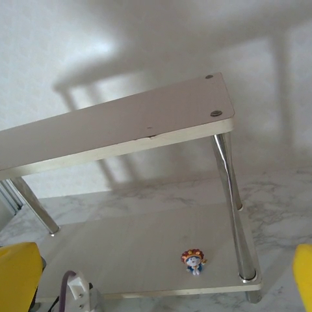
Prompt: Not the length, the width: how wide is the red figurine at <193, 260>? Use cm. Just the number.
Response: 3.5

Prompt: What's the depth of the red figurine at <193, 260> in this frame? Use cm. Just the number.
Response: 42.7

